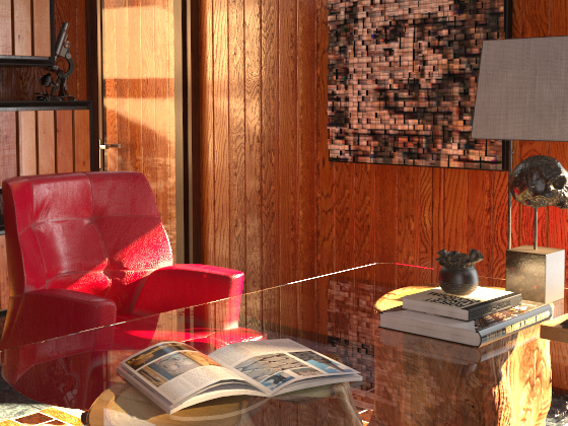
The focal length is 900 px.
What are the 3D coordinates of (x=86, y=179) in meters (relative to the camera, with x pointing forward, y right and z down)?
(3.09, -0.68, -0.12)

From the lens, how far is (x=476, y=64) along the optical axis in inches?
146

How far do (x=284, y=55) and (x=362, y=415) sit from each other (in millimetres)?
3020

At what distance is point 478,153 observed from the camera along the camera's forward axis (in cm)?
372

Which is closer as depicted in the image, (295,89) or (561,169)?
(561,169)

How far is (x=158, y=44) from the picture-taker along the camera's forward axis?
4.94 metres

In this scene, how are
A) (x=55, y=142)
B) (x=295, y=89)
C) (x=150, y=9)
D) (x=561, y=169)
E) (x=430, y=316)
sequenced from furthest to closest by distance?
(x=150, y=9) → (x=295, y=89) → (x=55, y=142) → (x=561, y=169) → (x=430, y=316)

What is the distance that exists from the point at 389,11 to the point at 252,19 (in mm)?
901

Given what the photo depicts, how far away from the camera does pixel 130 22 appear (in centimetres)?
503

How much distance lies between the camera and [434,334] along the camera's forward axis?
85.9 inches

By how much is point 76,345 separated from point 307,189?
96.1 inches

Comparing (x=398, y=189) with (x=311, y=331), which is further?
(x=398, y=189)

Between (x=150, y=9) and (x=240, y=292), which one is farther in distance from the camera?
(x=150, y=9)

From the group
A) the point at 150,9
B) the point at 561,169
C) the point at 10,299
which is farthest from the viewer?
the point at 150,9

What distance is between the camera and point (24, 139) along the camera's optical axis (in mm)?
3730

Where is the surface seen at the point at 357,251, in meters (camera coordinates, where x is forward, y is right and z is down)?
(4.27, 0.34, 0.18)

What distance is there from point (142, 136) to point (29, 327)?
2.54 metres

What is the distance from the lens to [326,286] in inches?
109

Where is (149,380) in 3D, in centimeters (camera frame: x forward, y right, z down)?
(179, -26, 33)

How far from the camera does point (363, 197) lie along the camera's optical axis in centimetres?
422

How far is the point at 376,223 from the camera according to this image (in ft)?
13.7

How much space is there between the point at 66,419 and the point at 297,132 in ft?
9.69

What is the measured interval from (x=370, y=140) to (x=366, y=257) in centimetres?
55
